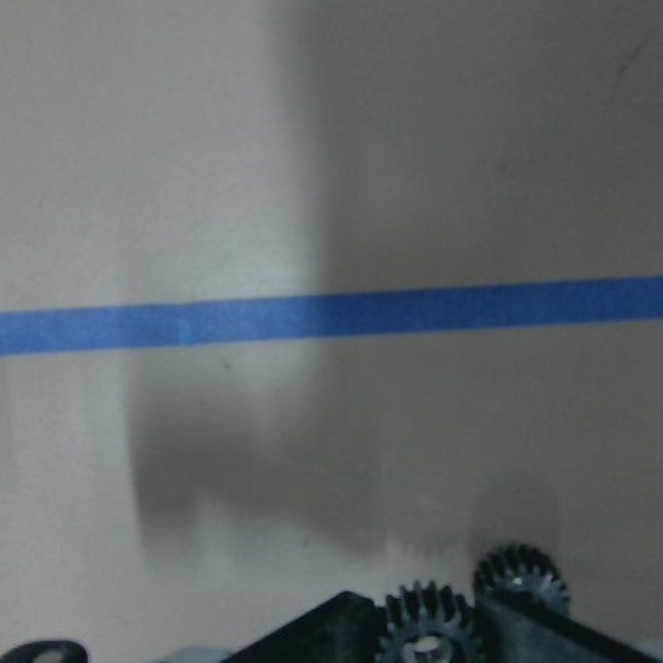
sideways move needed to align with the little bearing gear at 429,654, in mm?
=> 1 millimeter to the right
